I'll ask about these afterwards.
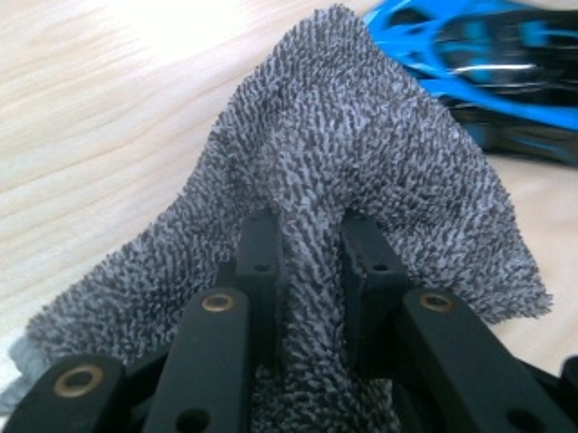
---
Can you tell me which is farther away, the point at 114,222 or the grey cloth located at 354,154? The point at 114,222.
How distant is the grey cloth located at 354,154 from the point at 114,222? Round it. 4 inches.
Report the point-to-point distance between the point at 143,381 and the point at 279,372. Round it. 1 inch.
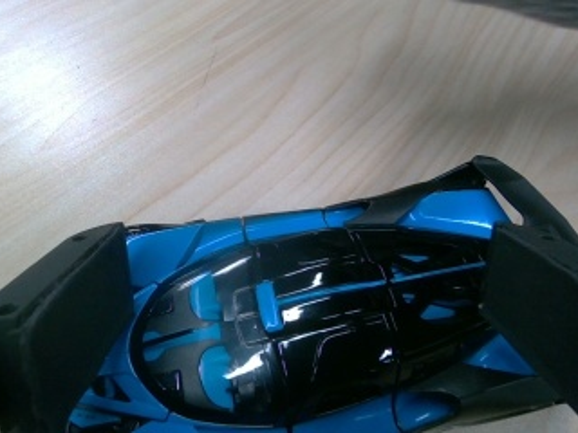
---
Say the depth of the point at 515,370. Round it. 4 inches.
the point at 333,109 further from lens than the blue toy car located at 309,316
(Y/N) Y.
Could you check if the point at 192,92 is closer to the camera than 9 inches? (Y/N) Y.
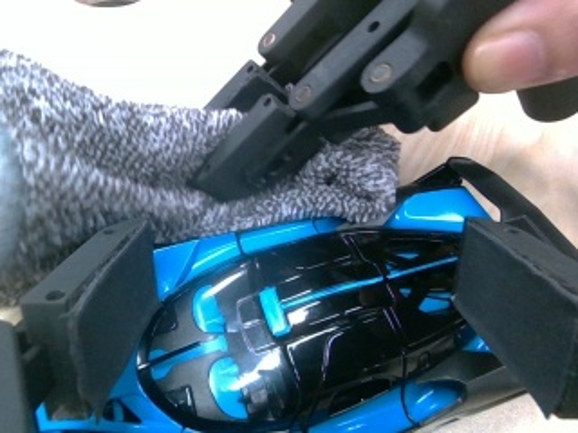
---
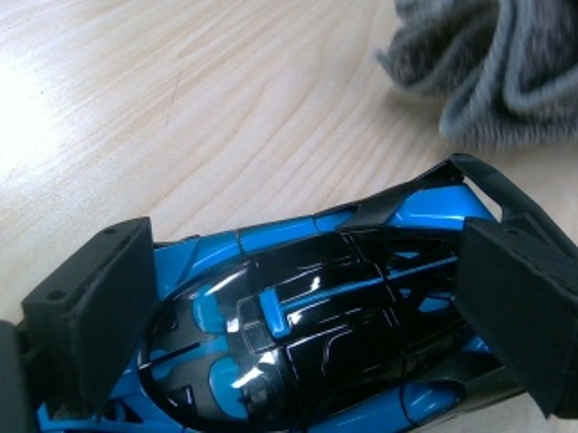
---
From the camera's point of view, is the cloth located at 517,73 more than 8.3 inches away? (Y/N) N.
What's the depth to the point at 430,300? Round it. 4 inches.
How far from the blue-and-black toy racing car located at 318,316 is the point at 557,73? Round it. 5 inches.
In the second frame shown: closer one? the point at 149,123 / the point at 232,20 The point at 149,123.
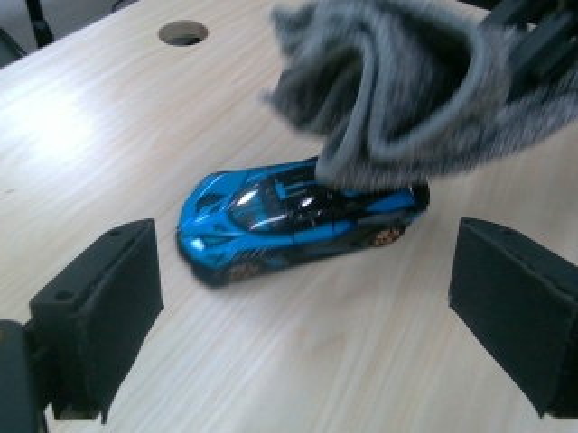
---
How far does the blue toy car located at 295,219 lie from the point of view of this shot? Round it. 9 inches.
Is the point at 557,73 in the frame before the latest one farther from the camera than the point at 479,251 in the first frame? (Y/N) Y.
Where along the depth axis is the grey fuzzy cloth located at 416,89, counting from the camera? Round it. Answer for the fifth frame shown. 6 inches.
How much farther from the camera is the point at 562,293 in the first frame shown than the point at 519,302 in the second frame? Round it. 3 inches.
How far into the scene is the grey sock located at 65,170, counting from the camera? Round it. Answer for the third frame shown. 4 inches.
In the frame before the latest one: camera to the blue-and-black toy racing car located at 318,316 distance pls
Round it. 3 inches.
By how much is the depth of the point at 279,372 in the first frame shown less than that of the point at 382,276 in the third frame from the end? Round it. 1 inch.
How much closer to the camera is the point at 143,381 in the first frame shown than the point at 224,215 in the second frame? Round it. 3 inches.
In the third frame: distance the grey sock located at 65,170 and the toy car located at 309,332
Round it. 3 inches.
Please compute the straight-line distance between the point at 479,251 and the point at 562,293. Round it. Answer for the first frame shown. 3 inches.
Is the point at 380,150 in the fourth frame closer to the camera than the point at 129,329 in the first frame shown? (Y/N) N.
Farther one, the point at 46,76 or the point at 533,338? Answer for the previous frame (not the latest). The point at 46,76.
